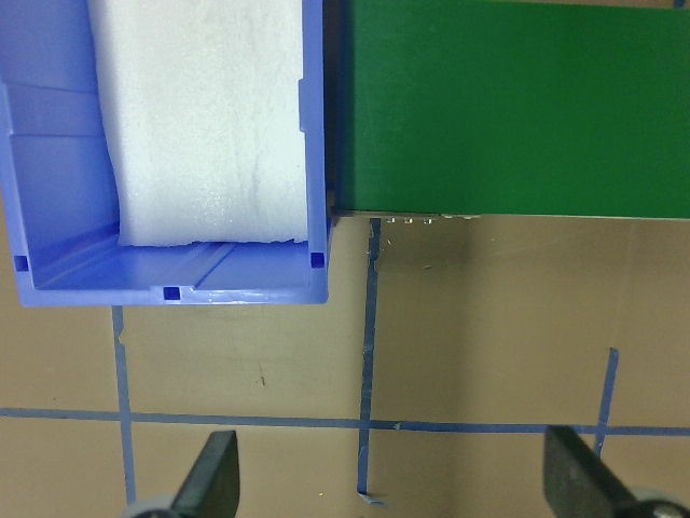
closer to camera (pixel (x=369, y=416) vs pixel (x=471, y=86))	Pixel (x=471, y=86).
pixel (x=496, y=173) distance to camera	14.5 in.
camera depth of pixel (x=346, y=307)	18.6 in.
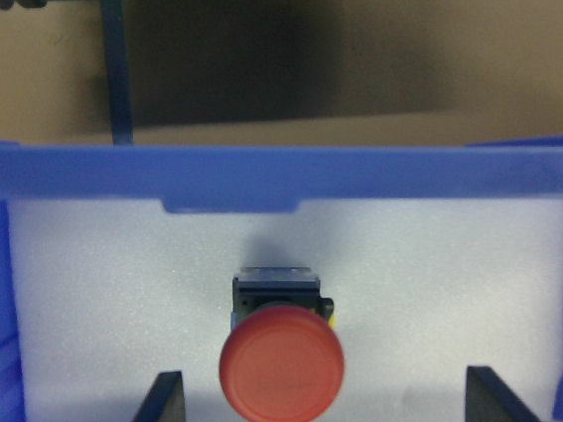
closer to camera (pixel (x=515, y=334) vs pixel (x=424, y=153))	Pixel (x=424, y=153).
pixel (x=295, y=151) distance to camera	3.9 in.
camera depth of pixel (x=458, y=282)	8.7 in.
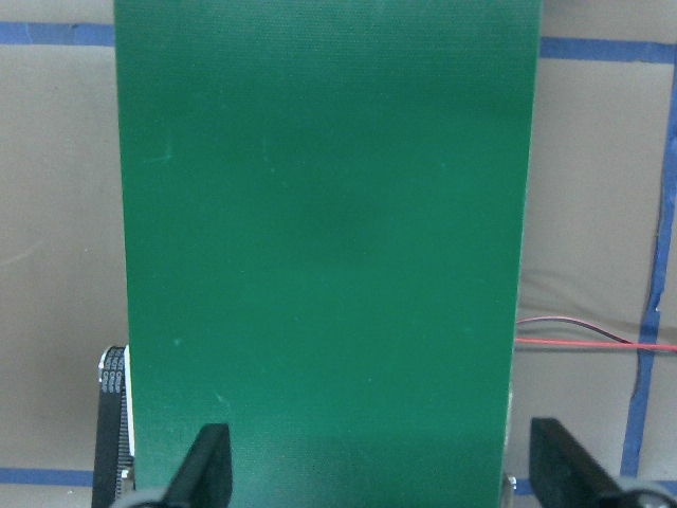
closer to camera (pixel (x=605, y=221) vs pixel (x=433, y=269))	Pixel (x=433, y=269).
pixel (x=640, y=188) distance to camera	9.9 in.
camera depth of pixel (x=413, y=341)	7.5 in.
